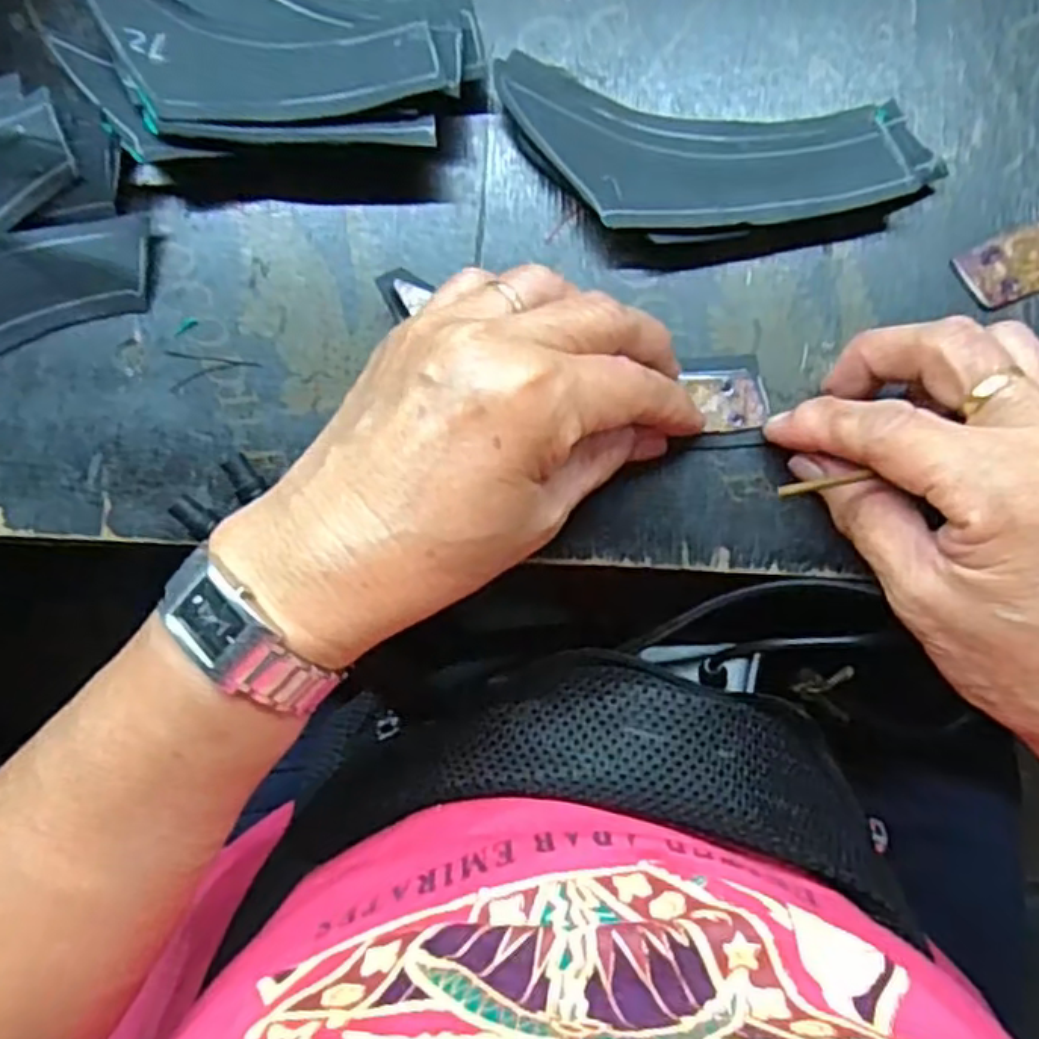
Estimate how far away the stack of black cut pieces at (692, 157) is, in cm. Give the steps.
Endpoints: (501, 108), (947, 171)
Actual span ≈ 15.2 cm
Span in pixels = sqrt((947 - 501)^2 + (171 - 108)^2) = 450 px
Focal length ≈ 890 px
Distance from the camera = focal length * actual span / span in pixels = 890 * 15.2 / 450 = 30.1 cm
